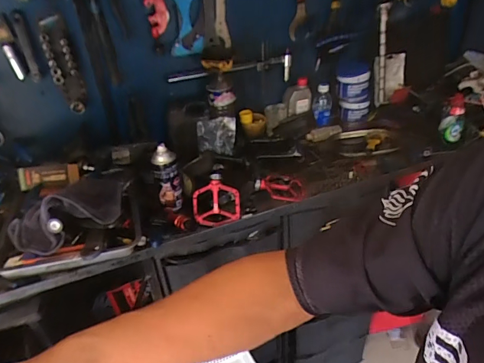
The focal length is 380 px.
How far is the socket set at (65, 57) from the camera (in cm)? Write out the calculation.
Edges: (47, 16), (80, 113)
Real span ≈ 26.6 cm
Span in the image = sqrt((80 - 47)^2 + (113 - 16)^2) = 102 px
Depth = focal length * real span / span in the image = 380 * 26.6 / 102 = 99.1 cm
